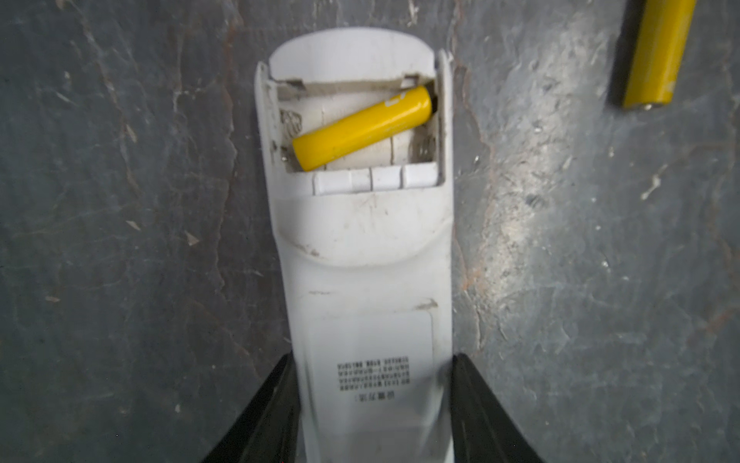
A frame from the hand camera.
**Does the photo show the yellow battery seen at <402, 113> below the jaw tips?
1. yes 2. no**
2

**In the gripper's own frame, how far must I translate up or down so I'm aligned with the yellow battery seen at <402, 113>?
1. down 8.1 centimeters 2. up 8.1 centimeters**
2

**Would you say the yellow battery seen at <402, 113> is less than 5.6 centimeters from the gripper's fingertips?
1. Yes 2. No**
2

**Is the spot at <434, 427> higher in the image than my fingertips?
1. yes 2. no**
2

